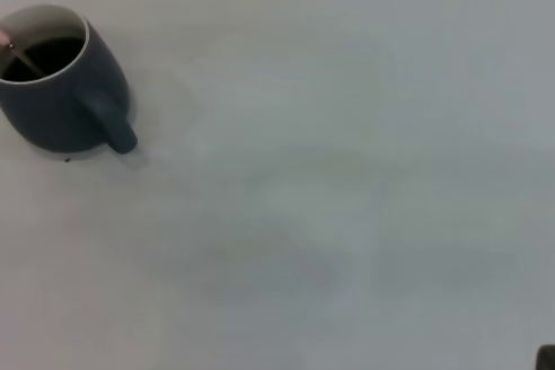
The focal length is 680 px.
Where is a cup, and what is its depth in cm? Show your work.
Location: (60, 93)
Opposite edges: (68, 9), (68, 152)
Size in pixels = 152 - 9 = 143 px
Actual size ~ 11.0 cm
Depth = focal length * actual size / size in pixels = 680 * 11.0 / 143 = 52.3 cm
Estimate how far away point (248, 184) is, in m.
0.545
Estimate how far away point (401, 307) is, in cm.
49.6
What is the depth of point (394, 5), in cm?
64.5
